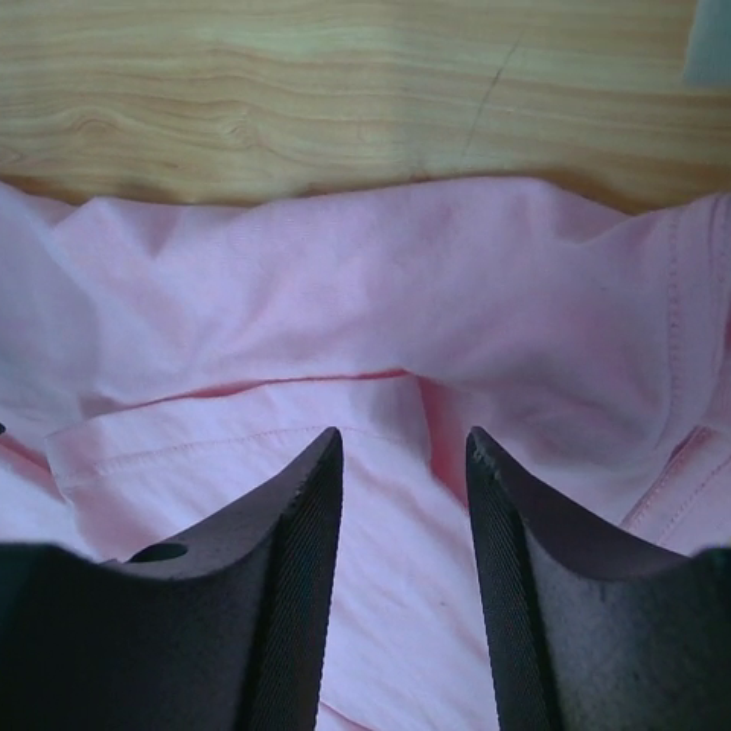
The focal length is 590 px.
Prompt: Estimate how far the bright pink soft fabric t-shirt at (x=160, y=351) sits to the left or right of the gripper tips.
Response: My estimate is 85 millimetres to the left.

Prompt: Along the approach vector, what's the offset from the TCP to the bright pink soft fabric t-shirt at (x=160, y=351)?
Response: Something like 53 millimetres.

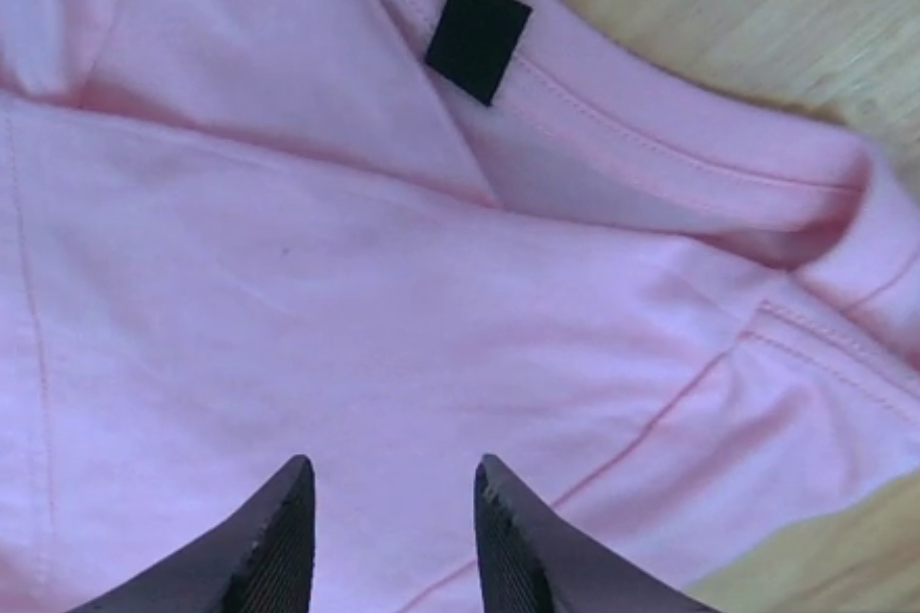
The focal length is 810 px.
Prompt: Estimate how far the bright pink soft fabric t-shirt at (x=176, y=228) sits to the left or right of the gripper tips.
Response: My estimate is 54 millimetres to the left.

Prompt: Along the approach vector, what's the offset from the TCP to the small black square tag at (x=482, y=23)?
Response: Something like 73 millimetres.

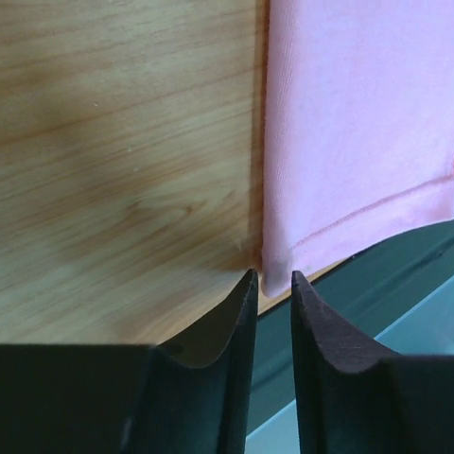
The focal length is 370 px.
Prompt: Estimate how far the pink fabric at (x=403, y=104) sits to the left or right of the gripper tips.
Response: My estimate is 51 millimetres to the right.

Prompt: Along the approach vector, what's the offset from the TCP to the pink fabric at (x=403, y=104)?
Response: Something like 50 millimetres.

